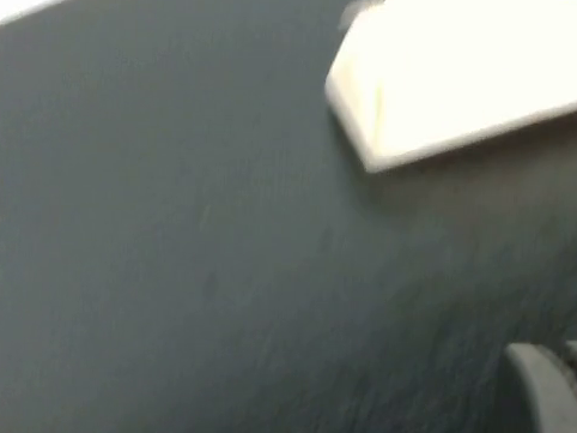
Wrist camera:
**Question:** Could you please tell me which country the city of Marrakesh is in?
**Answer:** Morocco

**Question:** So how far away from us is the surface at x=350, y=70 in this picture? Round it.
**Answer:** 40 centimetres.

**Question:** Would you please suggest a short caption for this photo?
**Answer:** Blurry pale block on dark grey

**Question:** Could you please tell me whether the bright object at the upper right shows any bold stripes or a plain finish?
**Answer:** A plain finish

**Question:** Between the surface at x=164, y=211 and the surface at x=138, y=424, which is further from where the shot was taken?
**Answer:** The surface at x=164, y=211.

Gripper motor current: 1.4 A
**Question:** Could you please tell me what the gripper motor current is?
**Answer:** The gripper motor current is 1.4 A.

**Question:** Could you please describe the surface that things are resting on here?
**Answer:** It is a mostly plain, dark grey surface.

